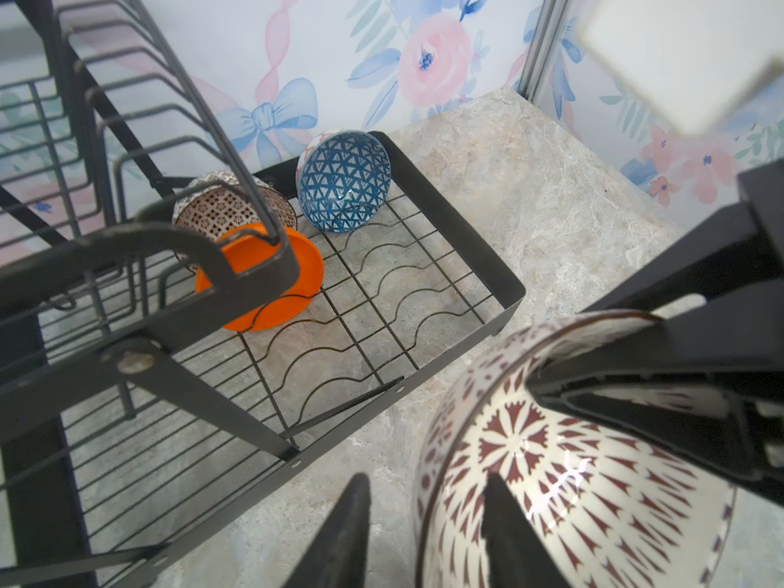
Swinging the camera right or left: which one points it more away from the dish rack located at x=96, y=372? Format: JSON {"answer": "right"}
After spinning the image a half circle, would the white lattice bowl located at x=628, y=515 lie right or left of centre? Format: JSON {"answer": "left"}
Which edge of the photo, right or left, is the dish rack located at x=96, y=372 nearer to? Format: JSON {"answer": "left"}
